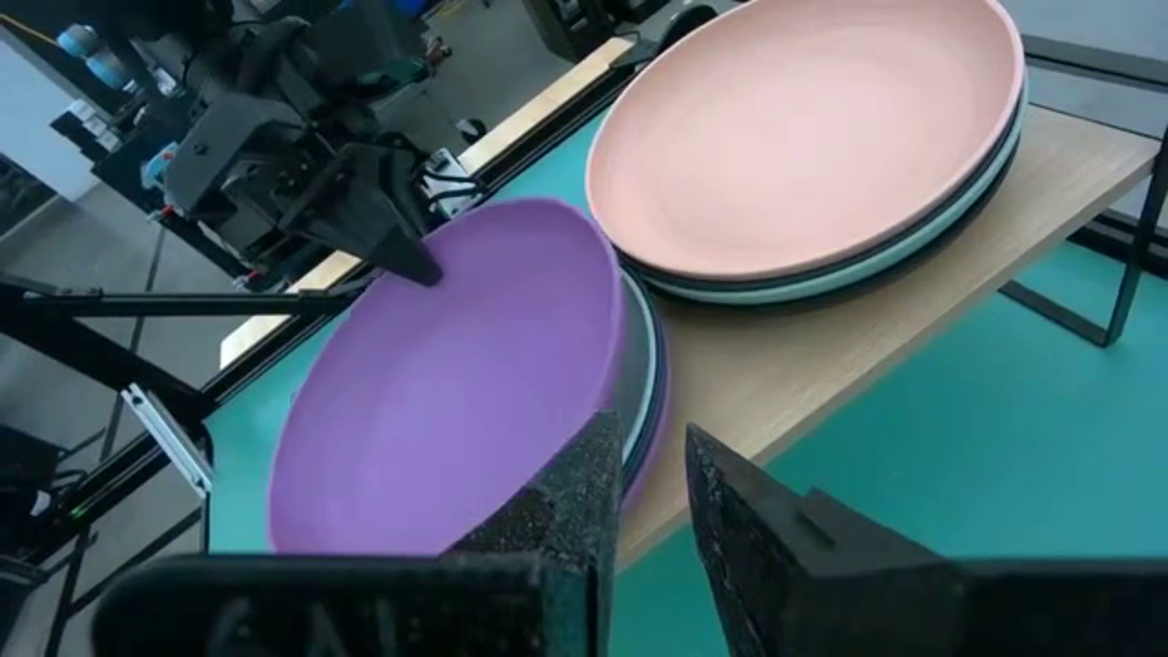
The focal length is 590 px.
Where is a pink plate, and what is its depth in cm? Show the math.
Position in the image: (803, 135)
Edges: (590, 152), (1015, 152)
Apparent size = 1015 − 590 = 425 px
Real size ≈ 18.7 cm
Distance from the camera = focal length × real size ÷ apparent size = 590 × 18.7 ÷ 425 = 26.0 cm
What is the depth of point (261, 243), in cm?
247.9
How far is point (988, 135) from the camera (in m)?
0.219
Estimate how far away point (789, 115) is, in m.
0.293
